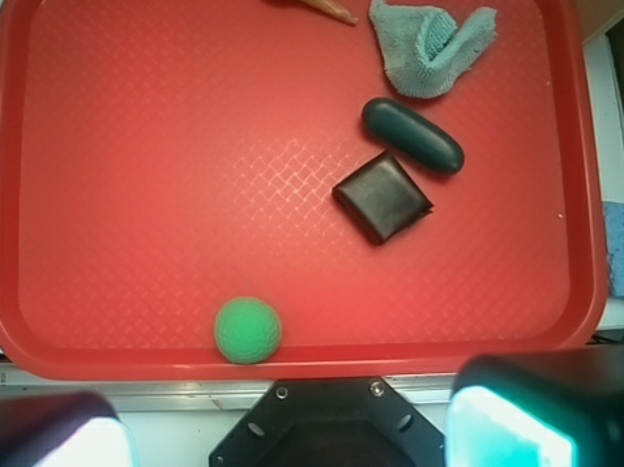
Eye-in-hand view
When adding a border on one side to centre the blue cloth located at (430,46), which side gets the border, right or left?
Right
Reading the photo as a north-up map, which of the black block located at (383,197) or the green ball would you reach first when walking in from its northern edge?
The black block
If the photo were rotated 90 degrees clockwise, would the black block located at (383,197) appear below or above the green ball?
Below
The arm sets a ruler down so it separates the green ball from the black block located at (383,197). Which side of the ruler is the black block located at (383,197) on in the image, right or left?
Right
